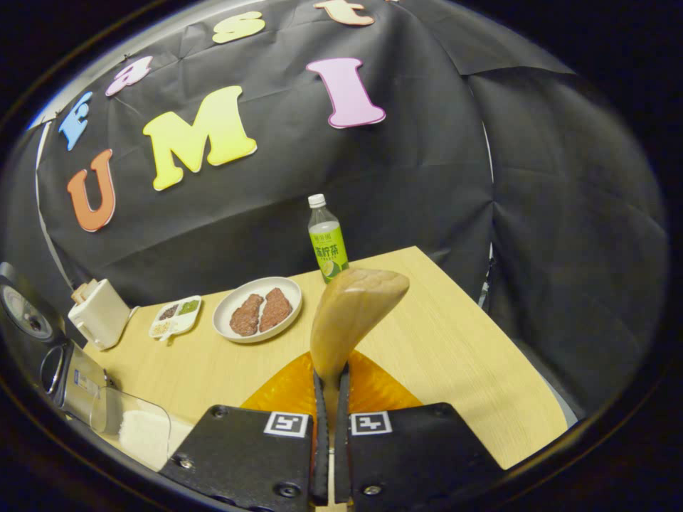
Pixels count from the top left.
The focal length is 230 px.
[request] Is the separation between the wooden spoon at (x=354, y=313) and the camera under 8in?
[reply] yep
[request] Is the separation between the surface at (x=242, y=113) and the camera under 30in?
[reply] yep
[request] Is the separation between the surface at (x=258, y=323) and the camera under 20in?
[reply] yep
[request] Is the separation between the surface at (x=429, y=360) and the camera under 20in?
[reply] yep
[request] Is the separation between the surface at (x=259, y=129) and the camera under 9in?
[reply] nope
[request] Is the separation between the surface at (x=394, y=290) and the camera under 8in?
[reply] yep
